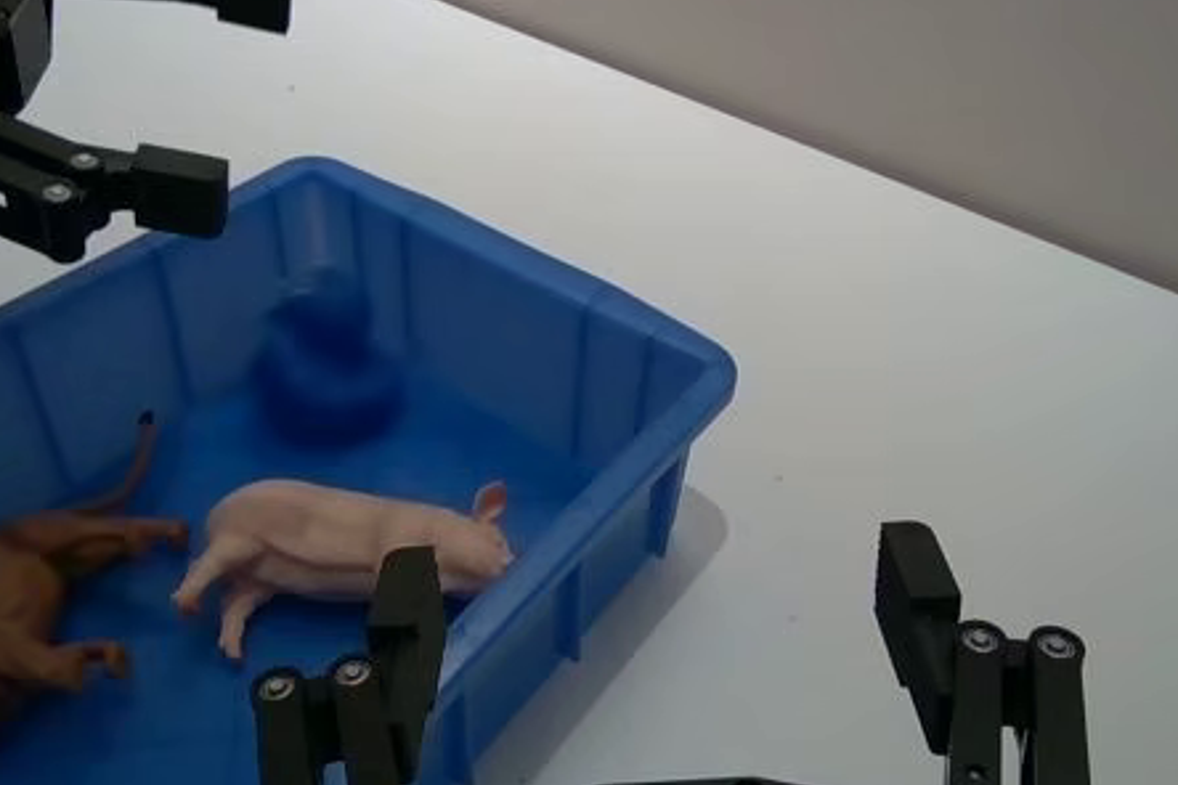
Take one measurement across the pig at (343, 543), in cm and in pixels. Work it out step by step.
True span ≈ 9.3 cm
Opposite edges: (176, 591), (505, 497)
Apparent span = sqrt((505 - 176)^2 + (591 - 497)^2) = 342 px
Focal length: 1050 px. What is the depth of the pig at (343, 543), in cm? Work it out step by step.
Depth = focal length * true span / apparent span = 1050 * 9.3 / 342 = 28.6 cm
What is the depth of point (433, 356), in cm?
36.8
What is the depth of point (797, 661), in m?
0.308
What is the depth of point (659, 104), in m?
0.569
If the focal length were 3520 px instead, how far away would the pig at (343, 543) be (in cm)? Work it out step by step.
Depth = focal length * true span / apparent span = 3520 * 9.3 / 342 = 95.7 cm
